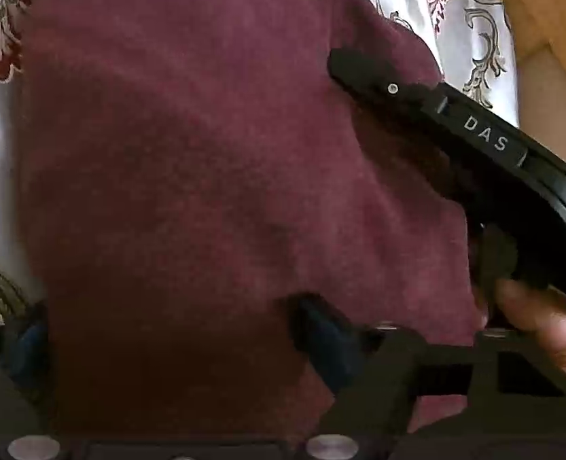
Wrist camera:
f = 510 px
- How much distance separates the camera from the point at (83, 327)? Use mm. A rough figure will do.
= 135
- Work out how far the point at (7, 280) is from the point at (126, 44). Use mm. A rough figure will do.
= 88
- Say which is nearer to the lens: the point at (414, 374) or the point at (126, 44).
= point at (414, 374)
